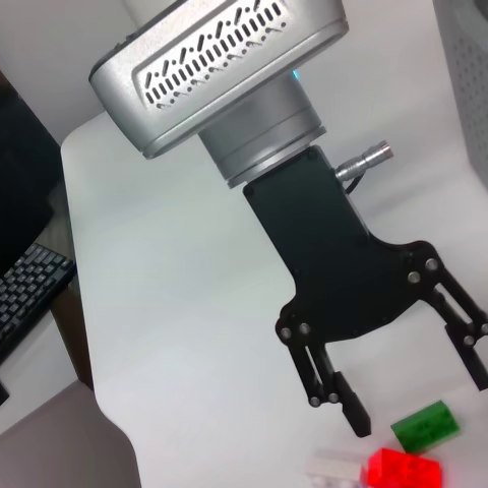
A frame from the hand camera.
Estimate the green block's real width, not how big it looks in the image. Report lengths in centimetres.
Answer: 1.9 cm
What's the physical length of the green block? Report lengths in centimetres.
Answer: 3.1 cm
